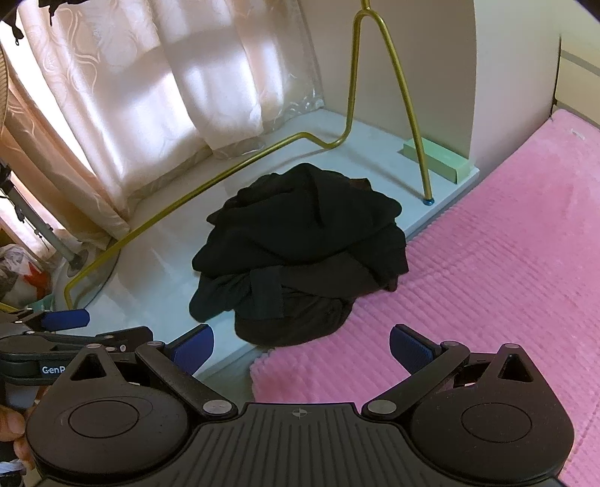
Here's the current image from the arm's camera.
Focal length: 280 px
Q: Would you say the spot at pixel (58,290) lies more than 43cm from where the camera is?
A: yes
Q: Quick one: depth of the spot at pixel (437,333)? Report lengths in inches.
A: 16.1in
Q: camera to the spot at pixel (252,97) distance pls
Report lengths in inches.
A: 30.7in
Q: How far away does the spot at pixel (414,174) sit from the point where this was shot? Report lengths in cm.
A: 63.7cm
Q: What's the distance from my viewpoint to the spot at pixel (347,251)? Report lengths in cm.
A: 47.7cm
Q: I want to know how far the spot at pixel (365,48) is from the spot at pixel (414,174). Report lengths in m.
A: 0.405m
